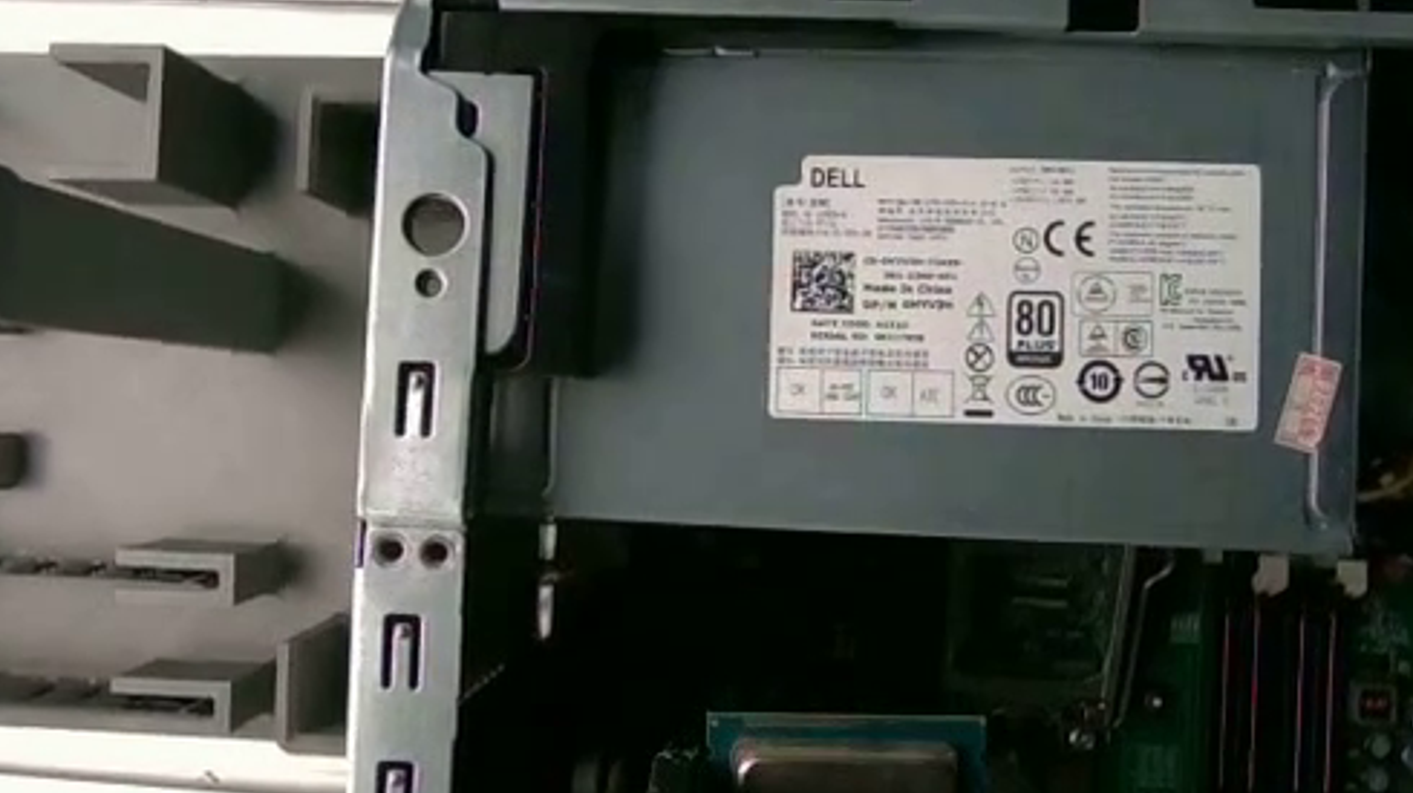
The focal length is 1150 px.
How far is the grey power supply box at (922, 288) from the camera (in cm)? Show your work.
Actual size ≈ 12.0 cm
Edges: (604, 278), (1357, 304)
Size in the image = √((1357 - 604)² + (304 - 278)²) = 753 px
Depth = focal length × actual size / size in the image = 1150 × 12.0 / 753 = 18.3 cm
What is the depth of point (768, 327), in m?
0.185
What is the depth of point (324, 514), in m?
0.344
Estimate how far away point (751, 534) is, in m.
0.321
